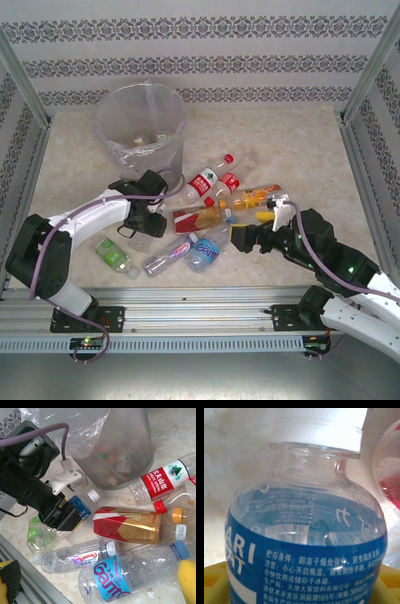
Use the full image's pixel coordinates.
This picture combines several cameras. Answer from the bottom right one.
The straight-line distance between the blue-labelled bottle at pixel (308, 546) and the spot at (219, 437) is 4.3 inches.
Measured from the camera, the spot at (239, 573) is 2.1 inches away.
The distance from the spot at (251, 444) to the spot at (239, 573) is 3.7 inches.
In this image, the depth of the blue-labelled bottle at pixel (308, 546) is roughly 1.9 inches.
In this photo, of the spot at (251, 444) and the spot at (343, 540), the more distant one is the spot at (251, 444).
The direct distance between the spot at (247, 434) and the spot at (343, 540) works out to 4.1 inches.
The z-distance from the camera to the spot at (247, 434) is 4.5 inches.
